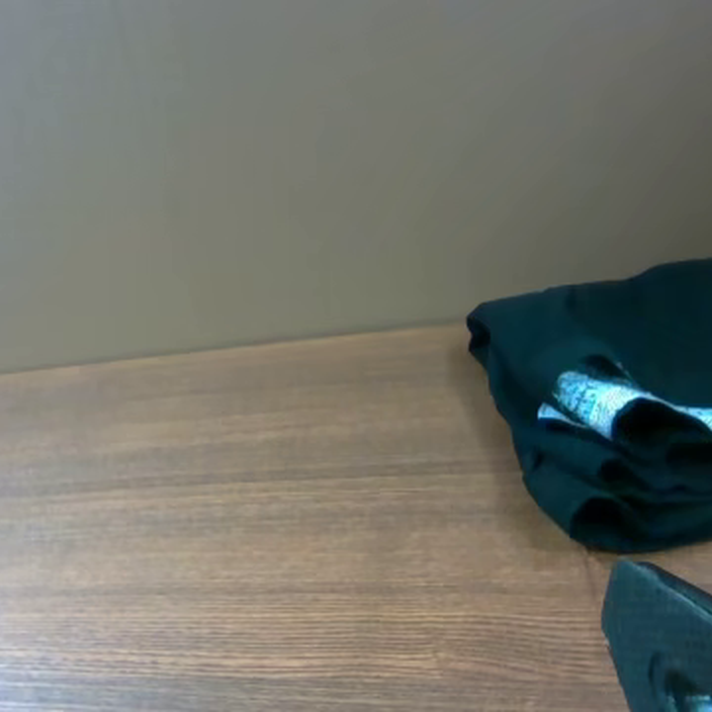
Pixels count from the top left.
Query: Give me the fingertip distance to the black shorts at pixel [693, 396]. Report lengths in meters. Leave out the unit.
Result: 0.370
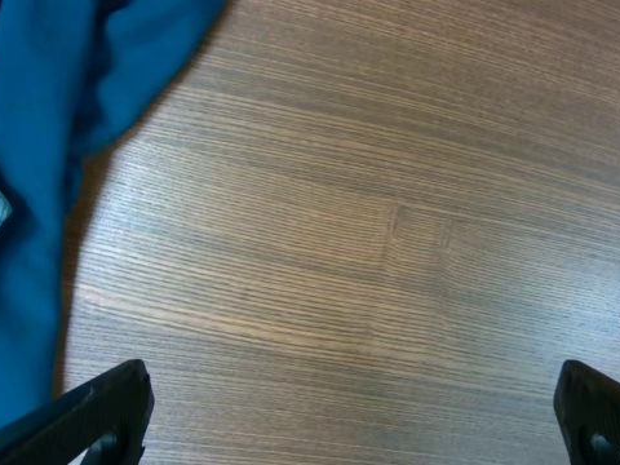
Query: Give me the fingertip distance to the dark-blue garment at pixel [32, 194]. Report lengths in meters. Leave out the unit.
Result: 0.196
